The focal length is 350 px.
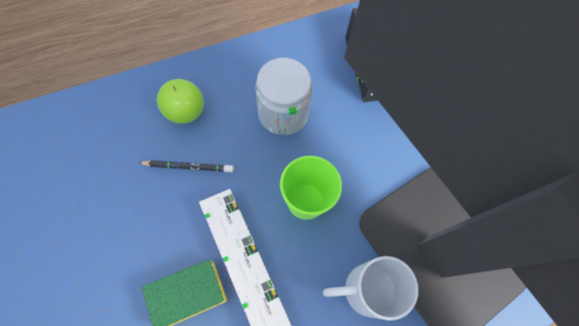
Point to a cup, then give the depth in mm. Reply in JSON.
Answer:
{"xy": [310, 187], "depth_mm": 528}

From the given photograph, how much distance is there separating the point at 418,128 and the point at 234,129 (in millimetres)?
285

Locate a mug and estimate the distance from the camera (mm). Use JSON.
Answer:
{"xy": [380, 288], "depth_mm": 476}

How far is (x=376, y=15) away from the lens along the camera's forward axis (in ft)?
1.209

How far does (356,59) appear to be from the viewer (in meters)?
0.443

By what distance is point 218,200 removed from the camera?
48.2 centimetres

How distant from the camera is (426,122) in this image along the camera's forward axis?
381 mm

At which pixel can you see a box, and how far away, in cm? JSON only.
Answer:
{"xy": [246, 270], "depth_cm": 44.9}

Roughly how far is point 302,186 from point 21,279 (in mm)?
383

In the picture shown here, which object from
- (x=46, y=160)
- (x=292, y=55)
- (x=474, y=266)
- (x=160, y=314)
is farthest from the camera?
(x=292, y=55)

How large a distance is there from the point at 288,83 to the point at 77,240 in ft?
1.159

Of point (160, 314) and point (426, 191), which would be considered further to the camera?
point (426, 191)

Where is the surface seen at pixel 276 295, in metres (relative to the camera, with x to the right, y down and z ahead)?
(-0.017, 0.166, 0.439)

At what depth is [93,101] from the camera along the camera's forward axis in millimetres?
571

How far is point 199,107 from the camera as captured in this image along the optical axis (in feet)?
1.751

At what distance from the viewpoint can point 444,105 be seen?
0.343m

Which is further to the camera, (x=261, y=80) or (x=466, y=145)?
(x=261, y=80)

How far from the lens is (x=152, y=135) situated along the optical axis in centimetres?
55.4

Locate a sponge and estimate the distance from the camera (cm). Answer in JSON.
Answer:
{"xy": [183, 294], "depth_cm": 44.1}

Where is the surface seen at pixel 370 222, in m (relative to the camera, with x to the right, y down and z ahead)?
(0.118, 0.087, 0.504)

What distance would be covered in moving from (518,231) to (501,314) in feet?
0.819
